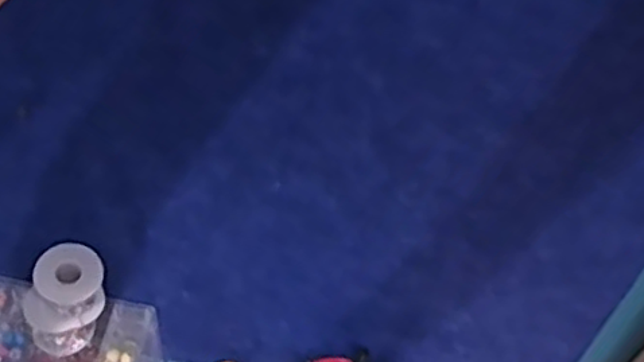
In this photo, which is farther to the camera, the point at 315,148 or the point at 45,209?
the point at 45,209

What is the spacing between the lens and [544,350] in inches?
26.77

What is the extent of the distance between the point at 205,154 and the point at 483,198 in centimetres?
18.2

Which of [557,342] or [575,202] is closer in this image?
[575,202]

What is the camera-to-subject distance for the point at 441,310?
2.144 feet

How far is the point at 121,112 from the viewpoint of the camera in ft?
1.72

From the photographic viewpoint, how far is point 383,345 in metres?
0.71

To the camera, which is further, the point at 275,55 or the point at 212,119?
the point at 212,119

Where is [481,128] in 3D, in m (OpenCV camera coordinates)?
(0.091, -0.031, 0.489)

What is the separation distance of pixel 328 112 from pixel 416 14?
9.3cm

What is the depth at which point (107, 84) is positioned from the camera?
1.647 ft

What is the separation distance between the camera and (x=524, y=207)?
538 millimetres

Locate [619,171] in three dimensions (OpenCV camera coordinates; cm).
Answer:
(17.0, -0.6, 50.2)

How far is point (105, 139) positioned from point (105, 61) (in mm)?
88

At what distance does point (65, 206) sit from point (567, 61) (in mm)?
386

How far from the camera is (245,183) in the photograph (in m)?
0.56

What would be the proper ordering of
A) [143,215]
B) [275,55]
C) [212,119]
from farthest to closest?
[143,215]
[212,119]
[275,55]

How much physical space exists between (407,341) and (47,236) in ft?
1.03

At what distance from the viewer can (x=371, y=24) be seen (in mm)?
440

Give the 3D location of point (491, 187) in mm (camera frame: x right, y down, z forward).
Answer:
(104, 4, 529)

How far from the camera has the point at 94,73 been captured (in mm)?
494

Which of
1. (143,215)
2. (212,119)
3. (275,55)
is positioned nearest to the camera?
(275,55)

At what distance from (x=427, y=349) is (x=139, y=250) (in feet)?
0.84
